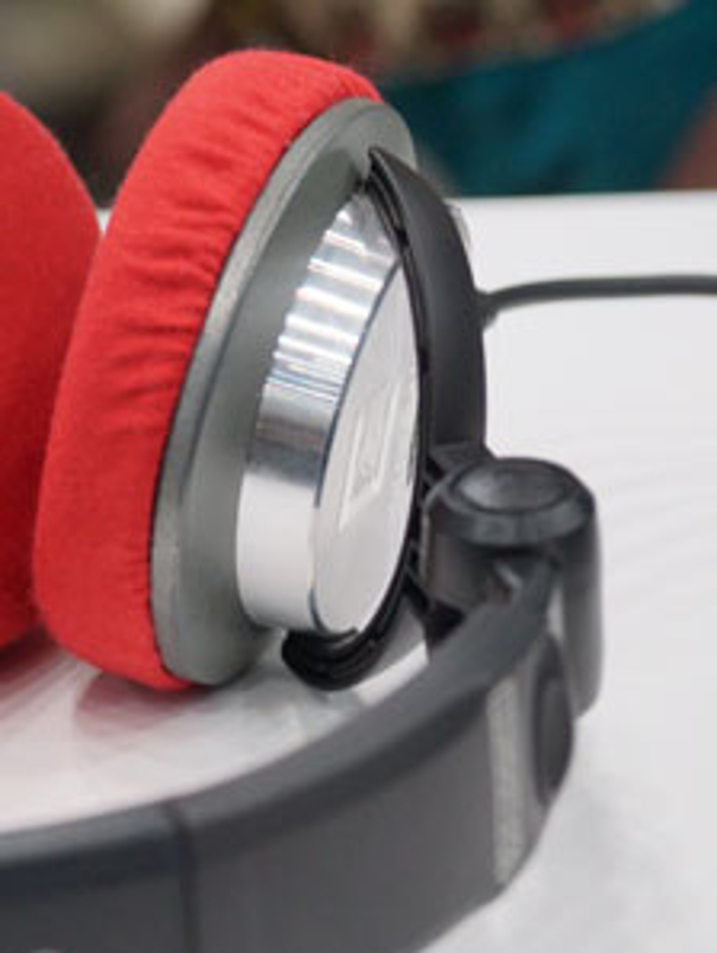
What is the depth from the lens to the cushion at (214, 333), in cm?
77.4
